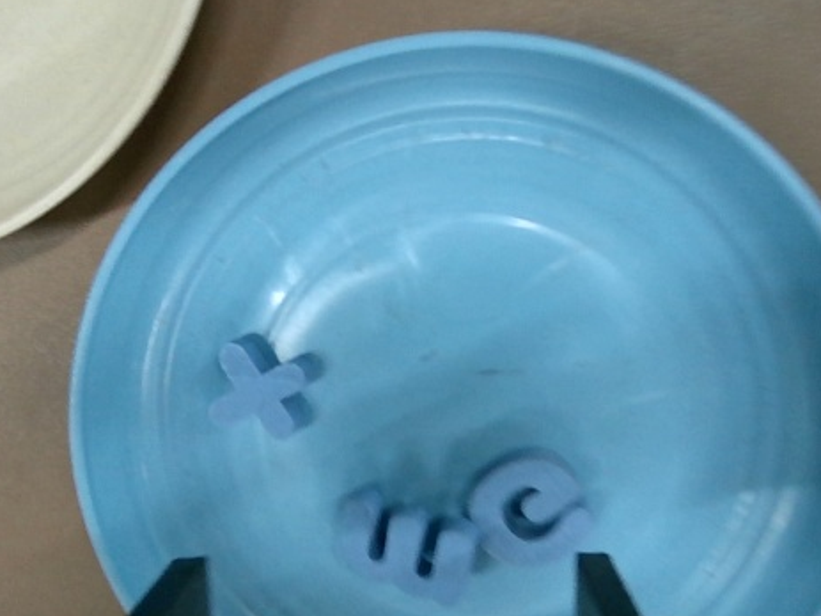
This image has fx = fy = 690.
**Taking the blue plus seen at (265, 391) as the fixed target, in which direction, right or left, must the blue plate seen at (525, 244) travel within the frame?
A) right
B) left**
B

**Which vertical direction in the image should the gripper move in to line up with the blue plus?
A) up
B) down**
A

**To head to the blue plus, should the blue plate seen at (525, 244) move down or up in the image?
A) down
B) up**
A

